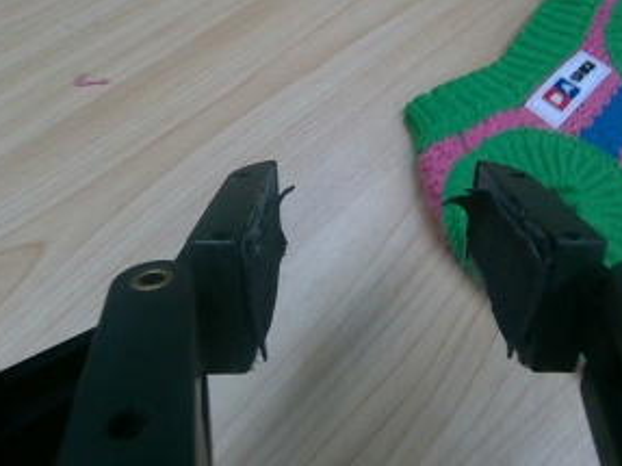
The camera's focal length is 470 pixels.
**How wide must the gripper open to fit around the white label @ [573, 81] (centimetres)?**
1.4

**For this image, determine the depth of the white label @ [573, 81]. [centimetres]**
17.1

